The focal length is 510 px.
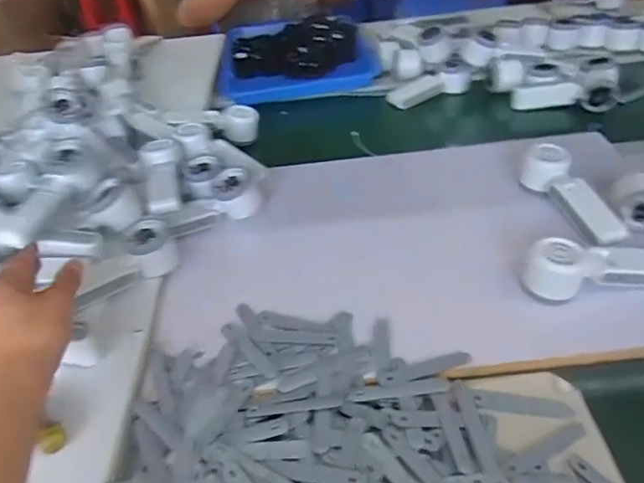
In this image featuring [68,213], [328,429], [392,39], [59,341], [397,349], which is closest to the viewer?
[59,341]

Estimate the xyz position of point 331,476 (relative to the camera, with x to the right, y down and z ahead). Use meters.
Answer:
(0.008, 0.195, 0.426)

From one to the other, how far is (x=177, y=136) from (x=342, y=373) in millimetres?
452

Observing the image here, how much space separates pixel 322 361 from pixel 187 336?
10.67 inches

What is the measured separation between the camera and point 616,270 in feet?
1.786

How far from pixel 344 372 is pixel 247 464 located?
4.85 inches

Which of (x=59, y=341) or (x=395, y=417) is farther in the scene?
(x=395, y=417)

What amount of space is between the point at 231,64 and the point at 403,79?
0.364 m

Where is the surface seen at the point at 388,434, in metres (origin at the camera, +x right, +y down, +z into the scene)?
(0.058, 0.169, 0.452)

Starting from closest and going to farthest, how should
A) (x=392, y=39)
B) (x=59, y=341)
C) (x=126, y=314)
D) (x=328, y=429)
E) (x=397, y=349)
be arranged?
(x=59, y=341) → (x=328, y=429) → (x=126, y=314) → (x=397, y=349) → (x=392, y=39)

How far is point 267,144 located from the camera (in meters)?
0.985

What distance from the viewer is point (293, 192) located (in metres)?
0.781

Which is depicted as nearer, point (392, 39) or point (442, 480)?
point (442, 480)

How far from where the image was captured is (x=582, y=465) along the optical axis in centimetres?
43.9

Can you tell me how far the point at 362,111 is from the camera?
0.977 metres

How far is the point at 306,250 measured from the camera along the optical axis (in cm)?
77.8

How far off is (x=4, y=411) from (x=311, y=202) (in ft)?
1.685

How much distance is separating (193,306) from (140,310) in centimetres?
14.8

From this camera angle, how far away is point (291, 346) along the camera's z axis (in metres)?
0.530

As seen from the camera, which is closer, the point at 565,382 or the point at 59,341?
the point at 59,341

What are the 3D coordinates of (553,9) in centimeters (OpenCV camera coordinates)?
(60.1, -60.2, 132.1)

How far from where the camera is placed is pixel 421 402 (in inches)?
18.89

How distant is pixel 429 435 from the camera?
455 mm
